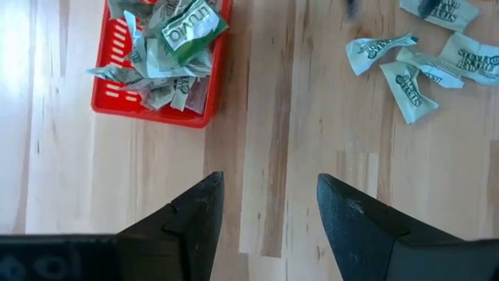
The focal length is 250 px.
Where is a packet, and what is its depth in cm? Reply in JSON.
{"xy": [416, 105], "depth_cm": 23.4}
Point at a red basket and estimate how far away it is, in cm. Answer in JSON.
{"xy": [113, 101], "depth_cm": 24.1}
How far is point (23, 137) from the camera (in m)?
0.308
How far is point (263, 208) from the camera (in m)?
0.260
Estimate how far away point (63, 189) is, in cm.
29.8
